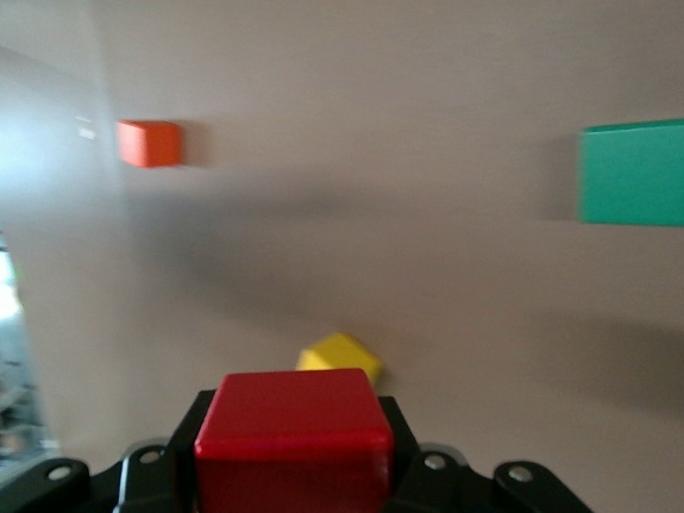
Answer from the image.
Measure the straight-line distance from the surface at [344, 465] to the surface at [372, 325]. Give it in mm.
Estimated: 300 mm.
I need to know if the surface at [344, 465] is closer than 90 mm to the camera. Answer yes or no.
No
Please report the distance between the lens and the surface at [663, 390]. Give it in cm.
Maybe 28.0 cm.
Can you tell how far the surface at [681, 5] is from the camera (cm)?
Estimated at 23.4 cm.
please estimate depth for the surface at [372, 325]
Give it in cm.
I'd say 41.5 cm.
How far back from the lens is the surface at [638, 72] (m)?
0.250 m from the camera.
